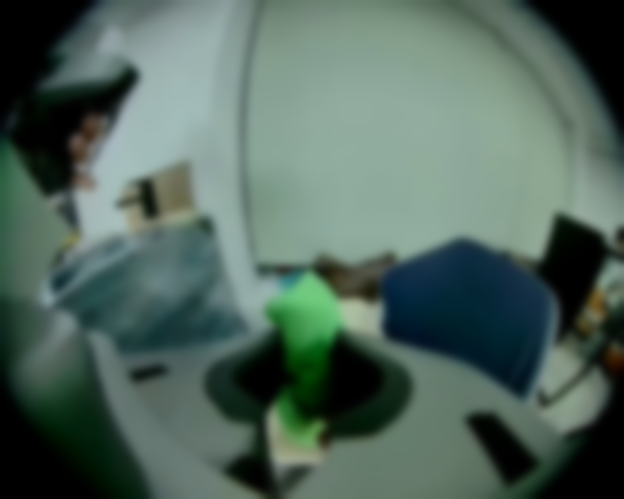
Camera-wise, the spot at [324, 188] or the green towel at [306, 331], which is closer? green towel at [306, 331]
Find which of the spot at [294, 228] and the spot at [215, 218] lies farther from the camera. spot at [294, 228]
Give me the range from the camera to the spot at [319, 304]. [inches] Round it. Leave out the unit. 4
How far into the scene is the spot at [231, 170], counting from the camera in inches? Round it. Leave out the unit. 19
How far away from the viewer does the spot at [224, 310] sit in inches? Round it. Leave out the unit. 20
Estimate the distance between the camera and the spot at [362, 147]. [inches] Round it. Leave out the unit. 20
